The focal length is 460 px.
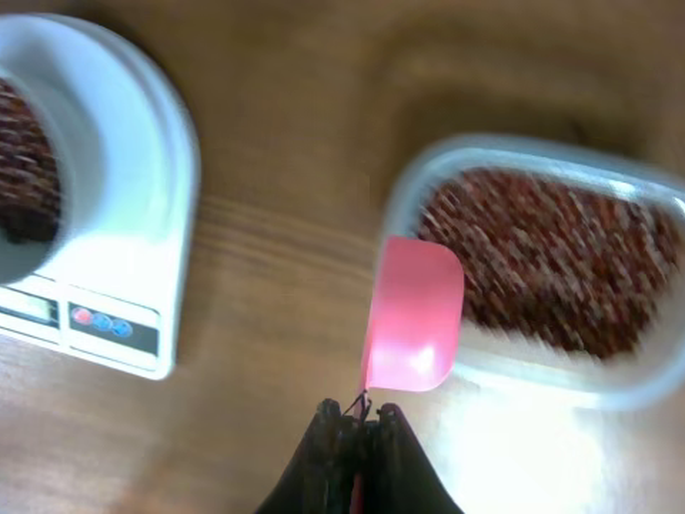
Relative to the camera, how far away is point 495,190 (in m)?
0.233

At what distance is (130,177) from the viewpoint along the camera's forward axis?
272mm

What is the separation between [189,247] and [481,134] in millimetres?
205

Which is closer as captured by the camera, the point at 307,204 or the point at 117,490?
the point at 307,204

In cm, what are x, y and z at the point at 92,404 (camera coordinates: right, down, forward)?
(-19.9, 11.8, 37.8)

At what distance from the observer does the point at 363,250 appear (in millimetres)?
303

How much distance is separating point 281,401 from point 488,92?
25.6 cm

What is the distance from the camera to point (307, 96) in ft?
0.919

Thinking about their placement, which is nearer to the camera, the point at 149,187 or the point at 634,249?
the point at 634,249

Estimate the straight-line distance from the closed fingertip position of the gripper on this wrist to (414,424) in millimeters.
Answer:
261

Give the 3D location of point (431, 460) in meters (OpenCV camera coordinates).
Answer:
(0.067, 0.152, 0.342)

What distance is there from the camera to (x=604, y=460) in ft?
1.050

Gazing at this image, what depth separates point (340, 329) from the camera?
1.057 ft

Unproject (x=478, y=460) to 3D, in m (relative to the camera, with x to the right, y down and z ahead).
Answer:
(0.101, 0.150, 0.336)

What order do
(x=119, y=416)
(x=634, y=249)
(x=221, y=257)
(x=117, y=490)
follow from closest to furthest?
(x=634, y=249)
(x=221, y=257)
(x=119, y=416)
(x=117, y=490)

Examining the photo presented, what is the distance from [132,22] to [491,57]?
0.705 feet

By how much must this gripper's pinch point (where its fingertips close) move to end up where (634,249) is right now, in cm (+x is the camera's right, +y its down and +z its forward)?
(14.5, -3.9, 13.4)

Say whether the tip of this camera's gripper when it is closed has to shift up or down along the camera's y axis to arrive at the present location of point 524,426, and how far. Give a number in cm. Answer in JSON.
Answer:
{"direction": "down", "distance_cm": 8.6}

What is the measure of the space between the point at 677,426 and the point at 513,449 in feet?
0.366

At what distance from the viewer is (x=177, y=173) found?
282mm

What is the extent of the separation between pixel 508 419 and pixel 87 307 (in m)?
0.304

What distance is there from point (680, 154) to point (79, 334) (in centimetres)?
40.7

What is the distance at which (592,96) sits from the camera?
254 mm

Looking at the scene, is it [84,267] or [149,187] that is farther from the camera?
[84,267]

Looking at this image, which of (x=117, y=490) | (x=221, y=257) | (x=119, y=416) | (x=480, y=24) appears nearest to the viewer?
(x=480, y=24)

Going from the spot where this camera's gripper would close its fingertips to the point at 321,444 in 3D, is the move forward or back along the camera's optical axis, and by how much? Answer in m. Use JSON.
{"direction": "back", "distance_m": 0.022}

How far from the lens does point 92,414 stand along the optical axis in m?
0.381
